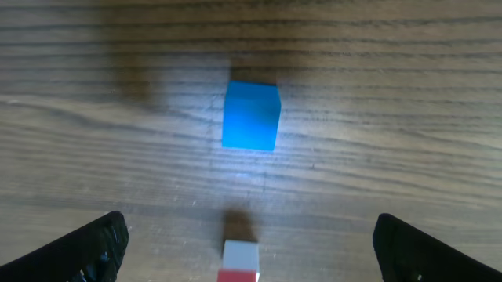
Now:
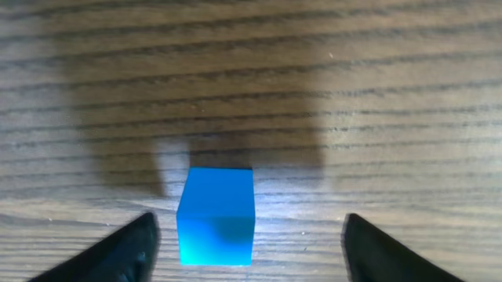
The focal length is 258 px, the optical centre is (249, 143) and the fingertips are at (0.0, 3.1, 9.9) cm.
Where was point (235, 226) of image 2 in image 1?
[266, 111]
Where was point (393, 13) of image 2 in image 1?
out of view
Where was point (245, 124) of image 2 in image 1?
[275, 46]
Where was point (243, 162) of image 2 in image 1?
[271, 78]
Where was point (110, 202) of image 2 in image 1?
[165, 110]
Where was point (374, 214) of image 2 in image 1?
[369, 135]
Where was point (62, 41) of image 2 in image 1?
out of view
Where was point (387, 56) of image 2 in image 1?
out of view
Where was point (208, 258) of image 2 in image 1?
[243, 141]
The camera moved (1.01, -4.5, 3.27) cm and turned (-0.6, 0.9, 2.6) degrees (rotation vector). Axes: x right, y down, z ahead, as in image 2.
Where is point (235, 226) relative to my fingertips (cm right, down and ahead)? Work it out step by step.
Match in image 1: (266, 111)
Lens distortion: small
Without the rotation = (266, 111) rotated by (0.6, -0.9, -2.6) degrees = (260, 108)
Parallax in y = 108 - 226 = -118 px
Pixels from centre = 108 - 143 = -35 px
Depth = (focal length · move down - pixels from centre · move ahead) / parallax = (258 · (-4.5) - (-35) · 3.27) / (-118) = (-1161 - (-114.45)) / (-118) = -1046.55 / (-118) = 8.9 cm
Right of the camera = (x - centre x) · depth / focal length = (235 - 249) · 8.9 / 258 = -0.5 cm
Down from the camera = (y - centre y) · depth / focal length = (226 - 143) · 8.9 / 258 = 2.9 cm
From the fingertips = (right, down, depth) - fingertips = (-0.5, 2.9, 8.9) - (0.0, 3.1, 9.9) = (-0.5, -0.2, -1.0) cm
Between the fingers? yes
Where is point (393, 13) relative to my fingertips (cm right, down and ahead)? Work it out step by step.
Match in image 1: out of view, so can't triangulate
Depth by eye ≈ 8.4 cm
Right of the camera = (x - centre x) · depth / focal length = (393 - 249) · 8.4 / 258 = 4.7 cm
Down from the camera = (y - centre y) · depth / focal length = (13 - 143) · 8.4 / 258 = -4.2 cm
From the fingertips = (right, down, depth) - fingertips = (4.7, -4.2, 8.4) - (0.0, 3.1, 9.9) = (4.7, -7.3, -1.5) cm
Between the fingers? no
